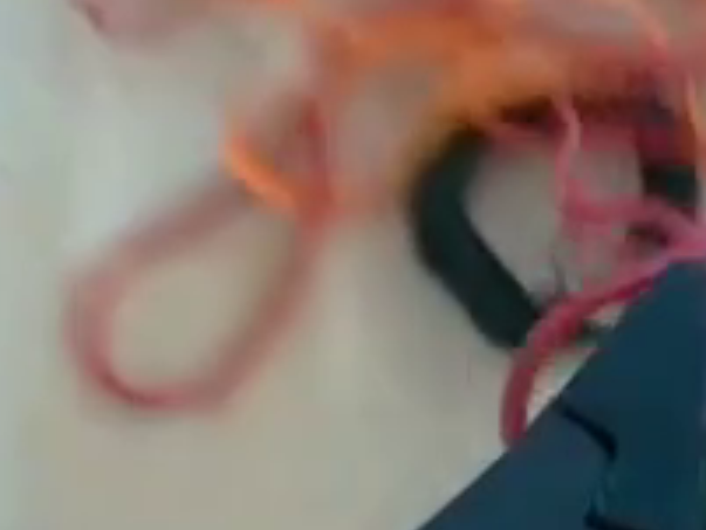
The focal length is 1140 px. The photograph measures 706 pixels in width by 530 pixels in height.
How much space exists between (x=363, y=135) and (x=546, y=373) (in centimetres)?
5.6

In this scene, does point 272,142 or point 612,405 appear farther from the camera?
point 272,142

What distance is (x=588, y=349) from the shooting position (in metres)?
0.182

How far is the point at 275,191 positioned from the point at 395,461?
0.172 ft

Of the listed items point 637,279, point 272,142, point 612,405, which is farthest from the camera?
point 272,142

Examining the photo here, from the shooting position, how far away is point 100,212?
0.217 meters

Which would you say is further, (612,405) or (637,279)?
(637,279)

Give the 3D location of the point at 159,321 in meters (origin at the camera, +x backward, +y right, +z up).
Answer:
(-0.205, -0.030, -0.009)

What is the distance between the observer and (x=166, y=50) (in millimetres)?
228

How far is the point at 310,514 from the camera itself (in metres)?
0.184

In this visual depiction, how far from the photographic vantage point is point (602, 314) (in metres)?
0.184

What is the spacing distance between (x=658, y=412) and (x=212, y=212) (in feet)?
0.478

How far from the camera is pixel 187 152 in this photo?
8.55 inches

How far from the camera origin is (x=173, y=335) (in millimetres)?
203

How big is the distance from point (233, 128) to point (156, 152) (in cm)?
1.4

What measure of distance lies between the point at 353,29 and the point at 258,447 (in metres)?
0.078

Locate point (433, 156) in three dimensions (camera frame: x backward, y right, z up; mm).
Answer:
(-199, 14, 19)

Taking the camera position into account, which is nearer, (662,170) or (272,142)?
(662,170)

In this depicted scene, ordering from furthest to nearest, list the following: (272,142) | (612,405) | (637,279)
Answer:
(272,142) → (637,279) → (612,405)

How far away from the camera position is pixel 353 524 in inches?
7.16

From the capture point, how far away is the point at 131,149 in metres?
0.221

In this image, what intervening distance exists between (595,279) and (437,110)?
4.2cm

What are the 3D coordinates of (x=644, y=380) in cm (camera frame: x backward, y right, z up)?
(-7.7, 2.0, -0.8)
